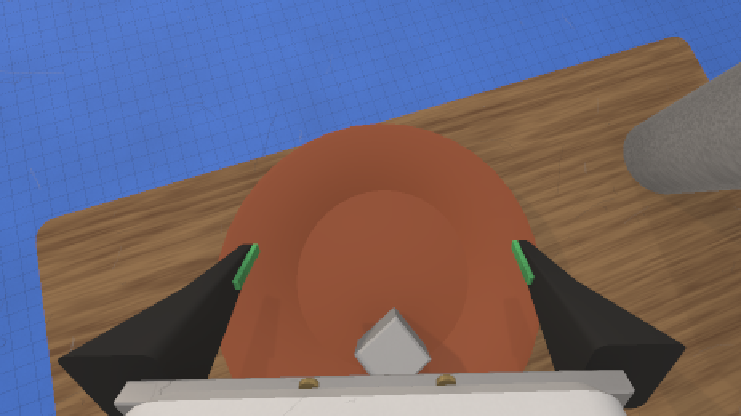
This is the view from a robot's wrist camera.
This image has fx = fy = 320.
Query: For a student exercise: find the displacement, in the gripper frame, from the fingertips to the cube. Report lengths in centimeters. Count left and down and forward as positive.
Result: (0, 4, -2)
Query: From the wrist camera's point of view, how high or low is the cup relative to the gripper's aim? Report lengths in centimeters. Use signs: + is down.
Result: -5
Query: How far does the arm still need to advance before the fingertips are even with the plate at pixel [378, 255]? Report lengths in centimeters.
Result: 2
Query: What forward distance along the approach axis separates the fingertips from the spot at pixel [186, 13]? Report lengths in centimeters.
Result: 12
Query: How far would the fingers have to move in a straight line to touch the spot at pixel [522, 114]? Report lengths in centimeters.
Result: 12
